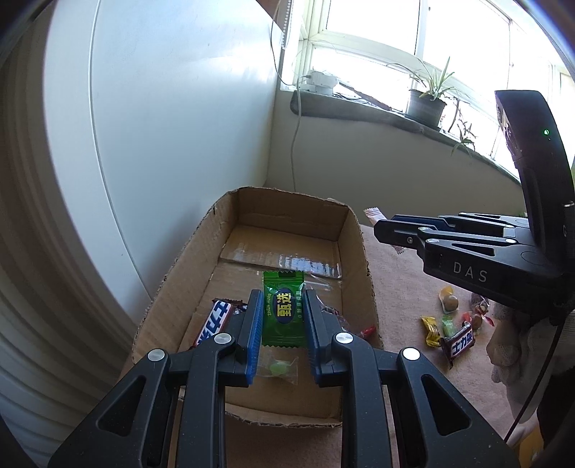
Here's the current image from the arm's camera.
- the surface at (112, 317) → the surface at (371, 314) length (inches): 9.9
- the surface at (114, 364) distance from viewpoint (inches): 10.0
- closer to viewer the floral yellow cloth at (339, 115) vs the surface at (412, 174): not in frame
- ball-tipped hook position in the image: not in this picture
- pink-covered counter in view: no
